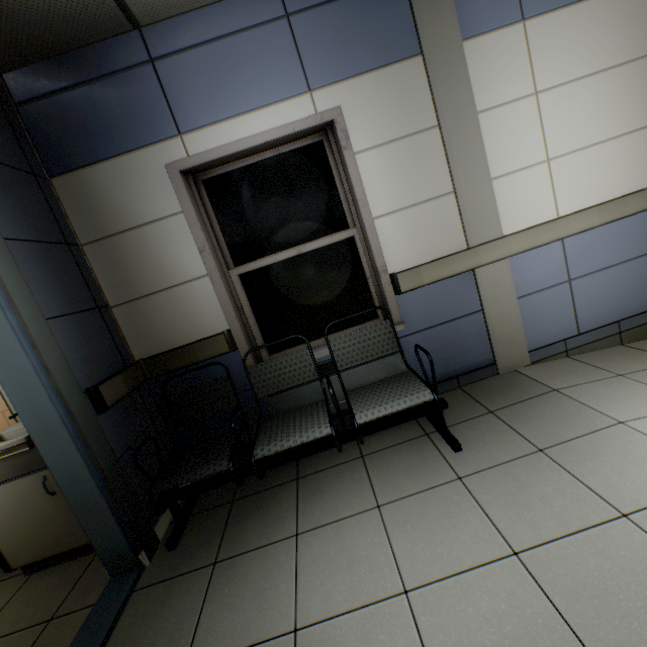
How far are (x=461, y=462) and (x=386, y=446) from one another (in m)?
0.55

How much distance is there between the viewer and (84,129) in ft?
7.58

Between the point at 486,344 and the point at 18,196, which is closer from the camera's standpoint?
the point at 18,196

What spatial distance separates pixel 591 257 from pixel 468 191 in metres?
1.25

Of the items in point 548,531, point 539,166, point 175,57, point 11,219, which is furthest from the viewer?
point 539,166

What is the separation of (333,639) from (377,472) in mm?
949

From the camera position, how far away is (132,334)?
2.59 meters

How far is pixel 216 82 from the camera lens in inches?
91.1

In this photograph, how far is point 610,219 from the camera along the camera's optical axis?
104 inches

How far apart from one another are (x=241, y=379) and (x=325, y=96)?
2.28 m

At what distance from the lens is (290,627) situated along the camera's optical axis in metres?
1.41

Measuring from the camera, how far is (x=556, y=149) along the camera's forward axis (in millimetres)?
2561

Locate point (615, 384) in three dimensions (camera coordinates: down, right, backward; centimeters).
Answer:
(43, 207, -229)

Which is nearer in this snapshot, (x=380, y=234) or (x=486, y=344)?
(x=380, y=234)

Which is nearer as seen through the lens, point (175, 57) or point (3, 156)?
point (3, 156)

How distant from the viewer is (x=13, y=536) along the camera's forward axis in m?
2.21

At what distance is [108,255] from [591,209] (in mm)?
3833

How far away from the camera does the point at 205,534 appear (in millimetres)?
2125

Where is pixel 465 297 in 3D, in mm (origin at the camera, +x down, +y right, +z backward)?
(-217, 1198, -2729)

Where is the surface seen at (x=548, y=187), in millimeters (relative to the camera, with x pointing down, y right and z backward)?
(-1098, 1816, -2611)

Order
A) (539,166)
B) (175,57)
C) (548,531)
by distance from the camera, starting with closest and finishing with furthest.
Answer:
1. (548,531)
2. (175,57)
3. (539,166)

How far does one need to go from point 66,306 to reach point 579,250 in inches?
154

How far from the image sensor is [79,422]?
1.87 m
